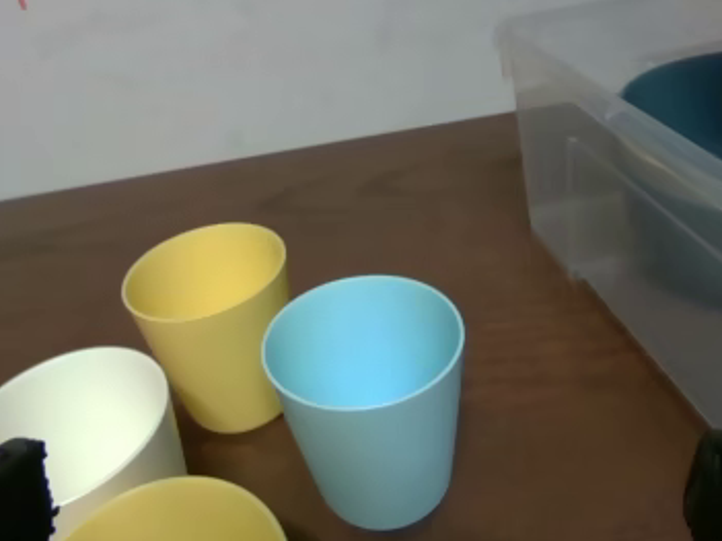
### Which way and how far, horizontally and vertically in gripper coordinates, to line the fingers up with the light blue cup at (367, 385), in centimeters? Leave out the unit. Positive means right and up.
[0.6, -12.3]

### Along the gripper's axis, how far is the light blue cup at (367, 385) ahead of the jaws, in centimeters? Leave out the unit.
17.1

